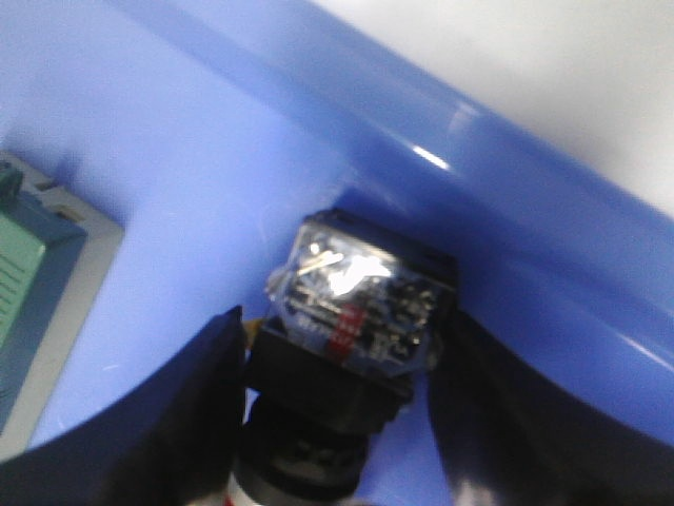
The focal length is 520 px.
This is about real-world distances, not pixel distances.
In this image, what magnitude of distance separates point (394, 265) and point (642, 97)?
0.068m

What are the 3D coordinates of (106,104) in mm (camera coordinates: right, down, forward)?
(-63, -34, 142)

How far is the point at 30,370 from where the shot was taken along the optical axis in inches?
5.59

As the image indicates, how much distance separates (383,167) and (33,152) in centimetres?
10.3

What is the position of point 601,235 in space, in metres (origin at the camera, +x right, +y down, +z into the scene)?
(0.047, 0.001, 0.092)

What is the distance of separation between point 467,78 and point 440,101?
3.1 cm

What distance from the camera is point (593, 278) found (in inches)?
3.95

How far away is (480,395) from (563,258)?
3.1 centimetres

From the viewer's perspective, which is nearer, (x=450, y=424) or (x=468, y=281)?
(x=450, y=424)

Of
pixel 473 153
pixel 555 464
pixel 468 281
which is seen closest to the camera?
pixel 555 464

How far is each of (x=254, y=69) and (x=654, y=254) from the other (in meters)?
0.088

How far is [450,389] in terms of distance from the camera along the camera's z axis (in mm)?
103

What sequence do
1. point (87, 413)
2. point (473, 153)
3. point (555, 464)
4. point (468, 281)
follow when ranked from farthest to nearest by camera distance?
point (87, 413), point (468, 281), point (473, 153), point (555, 464)

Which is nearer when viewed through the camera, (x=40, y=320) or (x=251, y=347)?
(x=251, y=347)

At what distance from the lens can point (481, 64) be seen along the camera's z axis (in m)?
0.121

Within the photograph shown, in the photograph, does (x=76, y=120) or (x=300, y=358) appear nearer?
(x=300, y=358)

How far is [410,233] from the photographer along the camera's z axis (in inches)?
4.98

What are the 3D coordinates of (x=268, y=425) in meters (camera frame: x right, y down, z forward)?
(-0.015, 0.041, 0.109)

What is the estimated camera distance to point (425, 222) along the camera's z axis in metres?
0.124

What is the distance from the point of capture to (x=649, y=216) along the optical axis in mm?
89

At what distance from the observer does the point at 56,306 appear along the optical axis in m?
0.136

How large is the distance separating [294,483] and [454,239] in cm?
6.3

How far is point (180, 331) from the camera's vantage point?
0.146m
